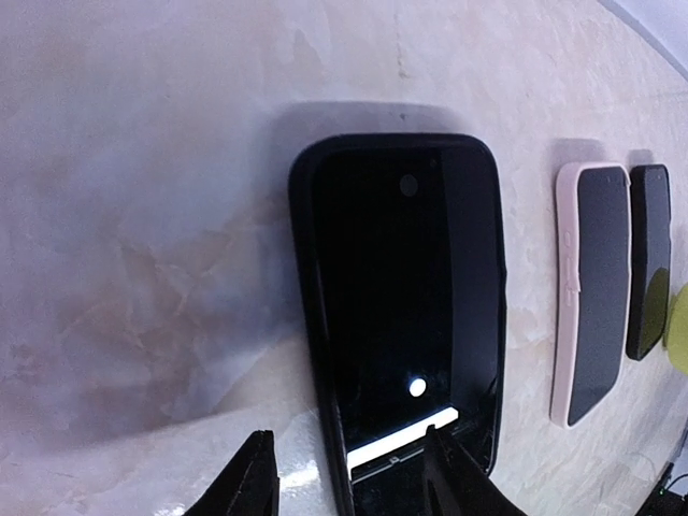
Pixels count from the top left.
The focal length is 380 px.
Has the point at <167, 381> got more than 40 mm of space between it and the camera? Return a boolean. True
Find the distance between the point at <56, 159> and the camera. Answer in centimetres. Around 7.6 cm.
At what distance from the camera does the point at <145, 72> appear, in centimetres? Around 8.4 cm.
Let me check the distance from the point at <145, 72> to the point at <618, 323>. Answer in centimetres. Around 26.4 cm.
